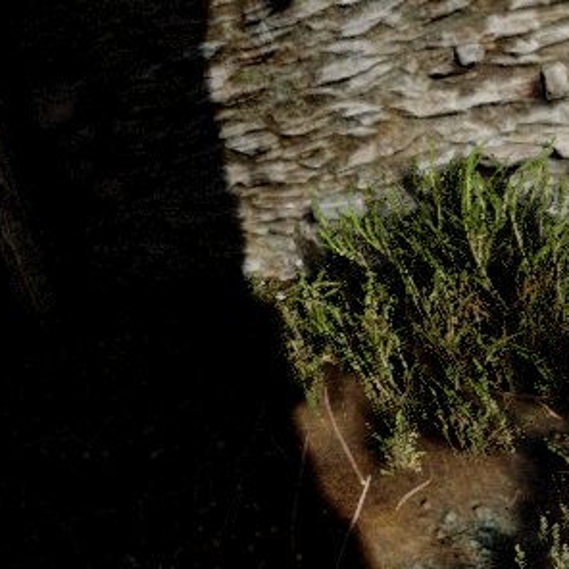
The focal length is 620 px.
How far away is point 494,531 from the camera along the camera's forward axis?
101 inches

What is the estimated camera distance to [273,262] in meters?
4.31

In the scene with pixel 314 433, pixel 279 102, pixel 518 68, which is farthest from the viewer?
pixel 279 102

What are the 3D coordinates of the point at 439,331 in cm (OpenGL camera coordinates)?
(72, -19, -318)

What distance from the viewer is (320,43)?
11.8 feet

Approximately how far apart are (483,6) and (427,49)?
36cm

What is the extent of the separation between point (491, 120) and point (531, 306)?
1.35 meters

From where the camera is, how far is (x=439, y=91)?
3.59 m

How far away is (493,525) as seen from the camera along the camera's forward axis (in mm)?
2580

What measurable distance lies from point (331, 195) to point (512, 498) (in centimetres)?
200

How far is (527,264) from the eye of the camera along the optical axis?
2841mm

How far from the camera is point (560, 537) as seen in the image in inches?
98.3

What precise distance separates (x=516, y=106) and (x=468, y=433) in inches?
73.6

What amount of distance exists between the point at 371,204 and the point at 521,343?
1.23 meters

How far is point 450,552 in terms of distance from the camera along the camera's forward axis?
8.30ft

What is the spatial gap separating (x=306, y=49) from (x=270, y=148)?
26.9 inches

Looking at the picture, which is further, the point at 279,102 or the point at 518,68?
the point at 279,102

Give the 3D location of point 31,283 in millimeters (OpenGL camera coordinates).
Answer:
(-1888, 20, -4443)

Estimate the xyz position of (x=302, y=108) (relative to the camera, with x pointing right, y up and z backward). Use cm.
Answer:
(11, 113, -381)

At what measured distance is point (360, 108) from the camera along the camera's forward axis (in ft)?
12.3

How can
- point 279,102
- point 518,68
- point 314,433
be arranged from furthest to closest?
1. point 279,102
2. point 518,68
3. point 314,433

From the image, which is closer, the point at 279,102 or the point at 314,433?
the point at 314,433
